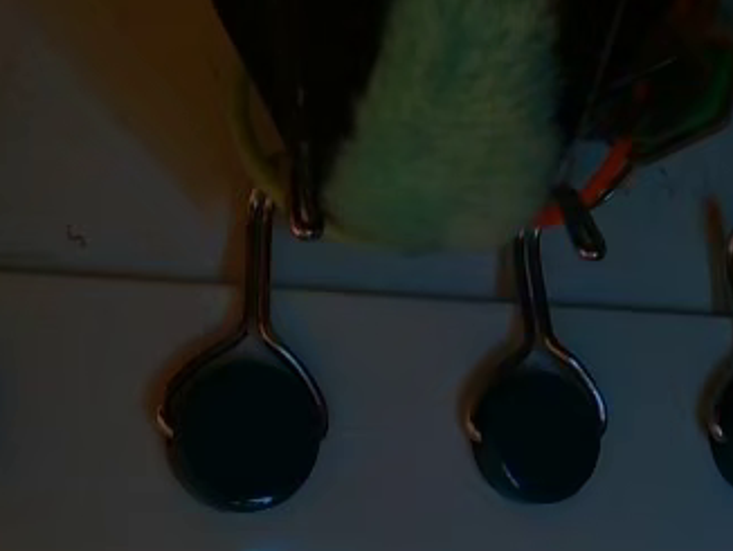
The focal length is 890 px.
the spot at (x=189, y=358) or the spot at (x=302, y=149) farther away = the spot at (x=189, y=358)
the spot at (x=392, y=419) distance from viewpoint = 12.5 cm
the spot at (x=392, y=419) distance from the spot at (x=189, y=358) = 3.0 cm
